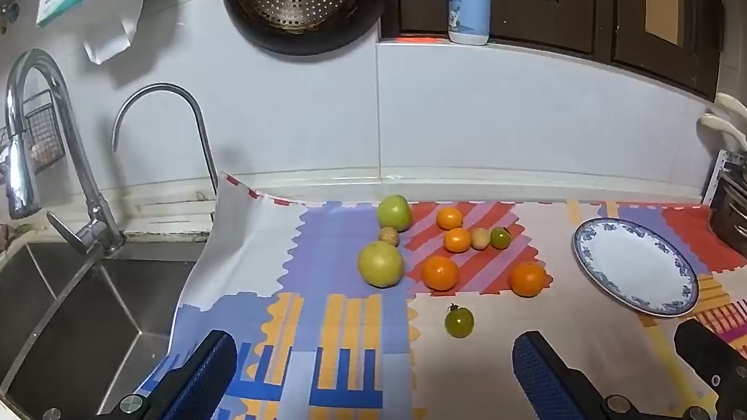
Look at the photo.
Planning a pinch grasp: is the green fruit located at <379, 262> narrower than the 8.2 cm finger gap? Write 1 for yes and 0 for no.
1
whats closer to the camera the pan located at <310, 1> or the blue-and-white plate
Tell me briefly.
It looks like the pan is nearer.
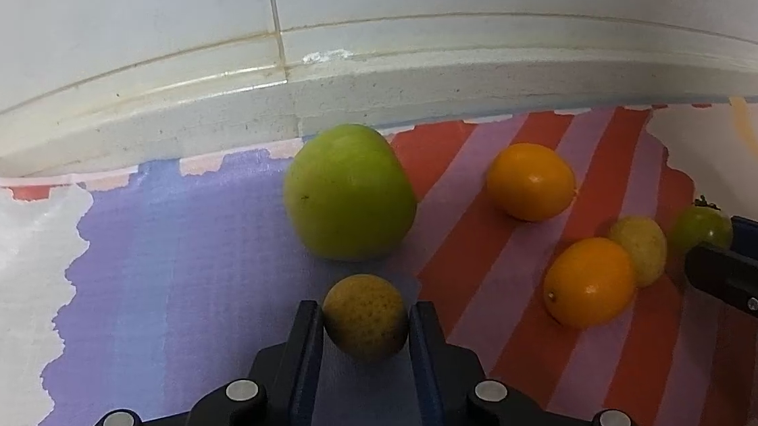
Planning a pinch grasp: is the green apple narrower than the 2.6 cm finger gap? Write 1 for yes and 0 for no.
0
whats closer to the camera the green apple or the small brown bumpy fruit
Answer in a sentence.
It looks like the small brown bumpy fruit is nearer.
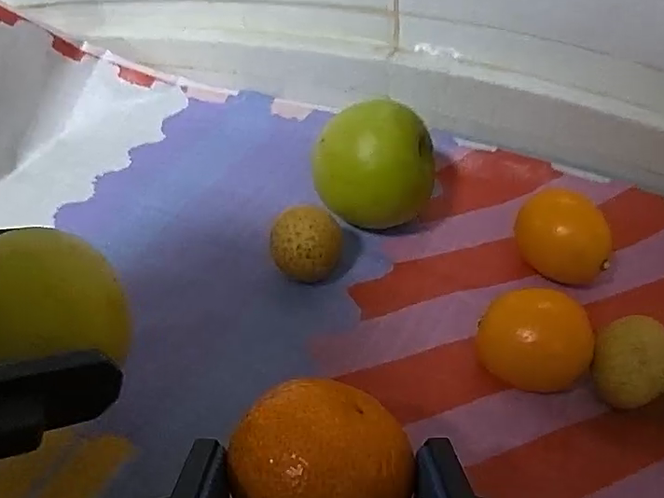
Planning a pinch grasp: is the large green fruit located at <371, 155> narrower than the 2 cm finger gap? Write 1 for yes and 0 for no.
0
